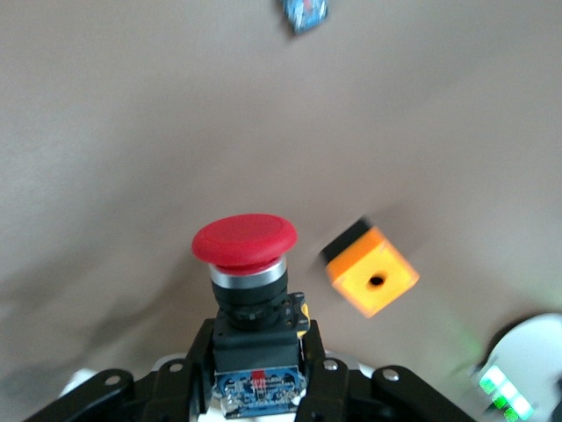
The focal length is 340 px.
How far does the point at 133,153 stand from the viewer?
34.9 centimetres

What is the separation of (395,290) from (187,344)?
28.9cm

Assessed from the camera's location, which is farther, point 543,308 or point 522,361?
point 543,308

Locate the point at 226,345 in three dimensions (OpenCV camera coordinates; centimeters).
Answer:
(-2.2, 5.1, 12.8)

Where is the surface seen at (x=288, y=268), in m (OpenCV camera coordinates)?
(0.007, 0.072, 0.439)

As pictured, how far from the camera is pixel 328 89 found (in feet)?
1.15

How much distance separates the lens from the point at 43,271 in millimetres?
391

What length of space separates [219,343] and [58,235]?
0.34 metres

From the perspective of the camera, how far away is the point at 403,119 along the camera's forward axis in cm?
37.6

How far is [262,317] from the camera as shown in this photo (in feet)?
0.42

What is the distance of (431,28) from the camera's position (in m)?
0.34

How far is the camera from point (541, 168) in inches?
16.97

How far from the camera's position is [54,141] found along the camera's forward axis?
0.33m

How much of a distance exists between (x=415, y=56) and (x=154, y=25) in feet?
0.84

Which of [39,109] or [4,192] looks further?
[4,192]

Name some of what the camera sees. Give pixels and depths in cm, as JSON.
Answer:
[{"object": "red cap", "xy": [244, 241], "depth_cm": 12.3}]

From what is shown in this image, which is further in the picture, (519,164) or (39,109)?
(519,164)

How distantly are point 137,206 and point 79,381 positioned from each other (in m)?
0.18
